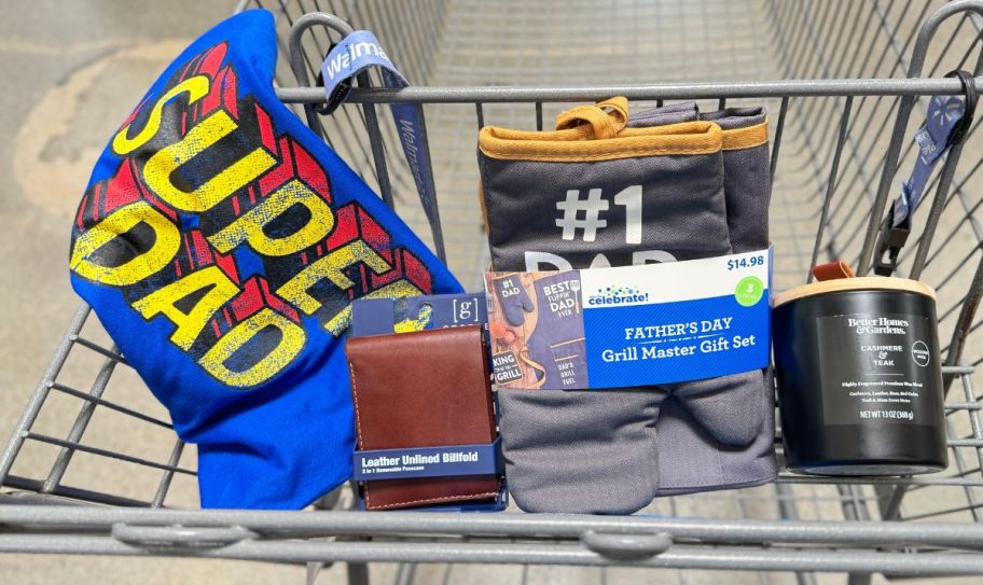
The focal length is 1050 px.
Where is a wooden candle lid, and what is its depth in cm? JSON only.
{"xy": [854, 287], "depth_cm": 66.0}
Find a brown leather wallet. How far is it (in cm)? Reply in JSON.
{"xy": [421, 407], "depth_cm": 70.4}
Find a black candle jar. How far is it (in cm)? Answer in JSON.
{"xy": [860, 378], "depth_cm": 65.5}
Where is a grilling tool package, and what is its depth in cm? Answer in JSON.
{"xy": [605, 227], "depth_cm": 67.9}
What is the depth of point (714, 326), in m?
0.69
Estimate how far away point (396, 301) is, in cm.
73.8
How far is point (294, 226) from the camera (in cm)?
72.2
